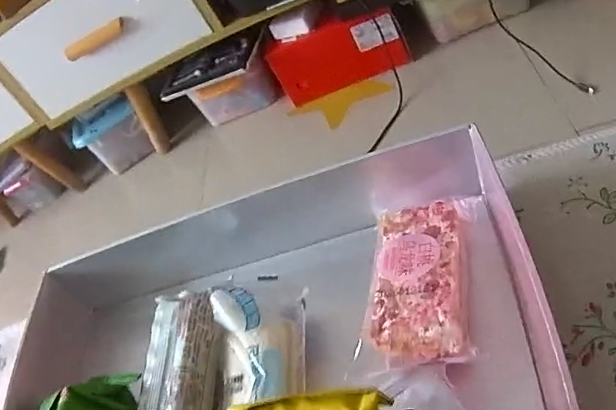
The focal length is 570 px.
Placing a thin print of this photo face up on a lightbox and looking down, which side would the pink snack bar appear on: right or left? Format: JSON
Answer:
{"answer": "right"}
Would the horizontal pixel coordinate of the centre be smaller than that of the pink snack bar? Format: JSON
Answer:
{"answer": "yes"}
